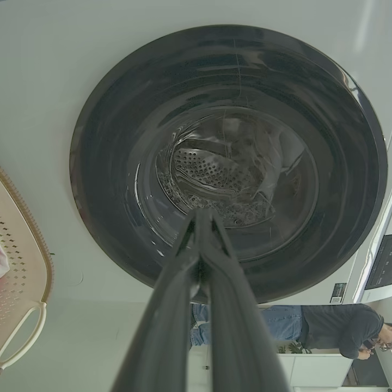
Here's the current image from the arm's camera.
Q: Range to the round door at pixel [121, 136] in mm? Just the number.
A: 393
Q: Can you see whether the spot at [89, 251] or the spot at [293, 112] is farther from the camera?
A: spot at [89, 251]
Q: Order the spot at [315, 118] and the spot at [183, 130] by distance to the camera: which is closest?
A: spot at [315, 118]
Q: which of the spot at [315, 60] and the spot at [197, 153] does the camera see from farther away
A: spot at [197, 153]
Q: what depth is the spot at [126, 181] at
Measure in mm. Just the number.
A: 440
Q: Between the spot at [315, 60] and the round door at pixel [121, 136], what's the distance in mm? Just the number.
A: 276
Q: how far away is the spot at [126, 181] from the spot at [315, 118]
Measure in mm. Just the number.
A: 297
